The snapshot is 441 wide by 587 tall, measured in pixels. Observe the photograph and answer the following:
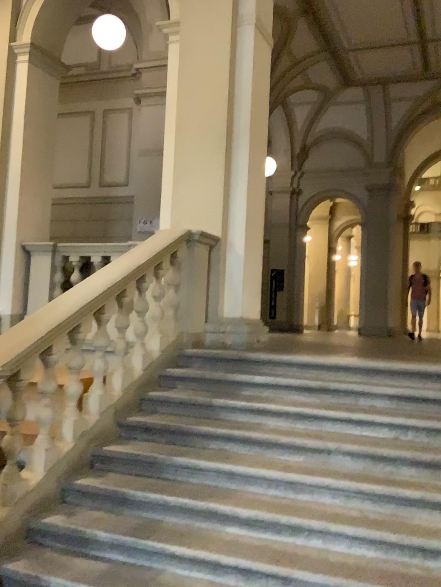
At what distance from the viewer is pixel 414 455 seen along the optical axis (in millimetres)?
3750

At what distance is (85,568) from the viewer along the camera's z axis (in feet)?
10.5

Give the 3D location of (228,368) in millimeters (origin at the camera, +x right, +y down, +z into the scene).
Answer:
(66, 602, 5021)

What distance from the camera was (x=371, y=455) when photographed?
3.81 m

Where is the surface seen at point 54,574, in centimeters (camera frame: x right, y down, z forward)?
(-83, 141, 318)

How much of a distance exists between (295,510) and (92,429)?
59.1 inches

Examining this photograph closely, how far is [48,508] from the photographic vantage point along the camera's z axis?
3.65m

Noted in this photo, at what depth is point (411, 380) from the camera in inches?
178

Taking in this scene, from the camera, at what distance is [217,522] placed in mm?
3434

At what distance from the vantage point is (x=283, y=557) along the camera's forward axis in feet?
10.3

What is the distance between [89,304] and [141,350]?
86cm

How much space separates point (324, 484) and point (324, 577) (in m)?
0.65

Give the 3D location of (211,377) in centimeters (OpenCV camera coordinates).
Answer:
(-7, 66, 491)

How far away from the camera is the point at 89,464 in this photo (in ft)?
13.1

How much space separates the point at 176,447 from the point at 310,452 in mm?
857

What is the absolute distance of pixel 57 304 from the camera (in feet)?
12.8
